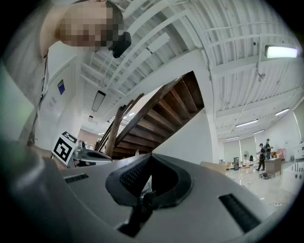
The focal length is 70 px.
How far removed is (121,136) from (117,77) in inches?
48.70

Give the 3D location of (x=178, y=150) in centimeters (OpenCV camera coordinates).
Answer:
(69.5, 83.0, 176.8)

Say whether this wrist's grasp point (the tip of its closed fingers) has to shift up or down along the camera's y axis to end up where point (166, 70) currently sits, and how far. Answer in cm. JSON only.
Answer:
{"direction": "up", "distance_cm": 76.2}

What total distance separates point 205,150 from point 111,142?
2207mm

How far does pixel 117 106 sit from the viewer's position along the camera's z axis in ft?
6.602

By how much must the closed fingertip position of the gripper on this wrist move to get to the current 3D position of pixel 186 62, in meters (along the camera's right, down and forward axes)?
(0.448, -0.818, 0.630)

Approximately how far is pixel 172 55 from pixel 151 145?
218.1 cm

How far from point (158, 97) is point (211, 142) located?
1.573 meters

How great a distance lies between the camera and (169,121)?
1781mm

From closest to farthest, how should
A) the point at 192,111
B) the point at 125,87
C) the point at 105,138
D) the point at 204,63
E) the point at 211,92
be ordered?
1. the point at 204,63
2. the point at 211,92
3. the point at 125,87
4. the point at 192,111
5. the point at 105,138

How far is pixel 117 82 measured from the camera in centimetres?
114.4

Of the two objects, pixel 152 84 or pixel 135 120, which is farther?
pixel 135 120

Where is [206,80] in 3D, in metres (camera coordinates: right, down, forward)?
(0.874, -0.636, 0.913)

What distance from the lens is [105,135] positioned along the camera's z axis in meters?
2.086

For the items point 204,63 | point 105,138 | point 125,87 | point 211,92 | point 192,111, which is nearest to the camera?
point 204,63

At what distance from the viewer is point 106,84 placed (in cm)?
120.3

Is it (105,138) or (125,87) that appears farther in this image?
(105,138)

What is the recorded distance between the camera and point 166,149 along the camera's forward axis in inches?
78.98

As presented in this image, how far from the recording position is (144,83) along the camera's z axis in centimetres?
115.0

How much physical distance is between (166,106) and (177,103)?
0.238m

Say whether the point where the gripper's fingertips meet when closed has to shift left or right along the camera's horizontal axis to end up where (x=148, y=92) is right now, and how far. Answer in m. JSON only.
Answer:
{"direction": "left", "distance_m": 0.069}

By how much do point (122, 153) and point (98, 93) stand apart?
1.740 metres

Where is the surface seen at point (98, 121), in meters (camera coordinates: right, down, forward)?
(-3.539, 0.103, 4.036)

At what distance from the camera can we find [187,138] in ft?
5.716

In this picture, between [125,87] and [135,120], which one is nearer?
[135,120]

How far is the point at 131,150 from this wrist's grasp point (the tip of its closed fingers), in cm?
220.1

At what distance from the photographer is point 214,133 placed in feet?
5.818
